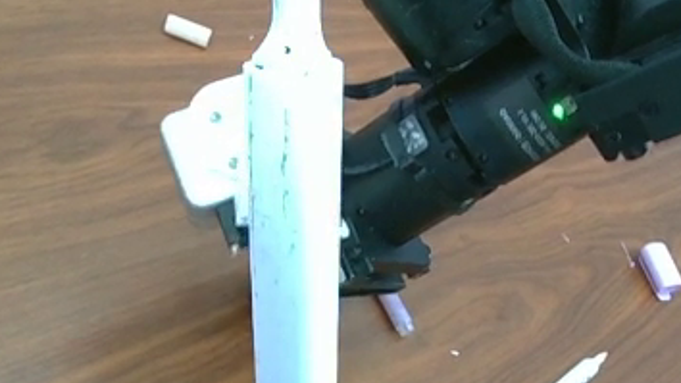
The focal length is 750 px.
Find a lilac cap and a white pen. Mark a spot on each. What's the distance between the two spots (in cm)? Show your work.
Lilac cap: at (658, 270), depth: about 58.7 cm
White pen: at (291, 216), depth: about 9.8 cm
Gap across the image: about 25.6 cm
Depth gap = 58.7 - 9.8 = 48.9 cm
Straight-line distance = sqrt(gap across the image^2 + depth gap^2) = sqrt(25.6^2 + 48.9^2) = 55.2 cm
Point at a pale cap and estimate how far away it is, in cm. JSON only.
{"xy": [185, 27], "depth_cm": 50.9}
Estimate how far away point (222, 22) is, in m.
0.54
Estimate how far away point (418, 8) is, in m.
0.27
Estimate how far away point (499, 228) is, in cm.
55.4
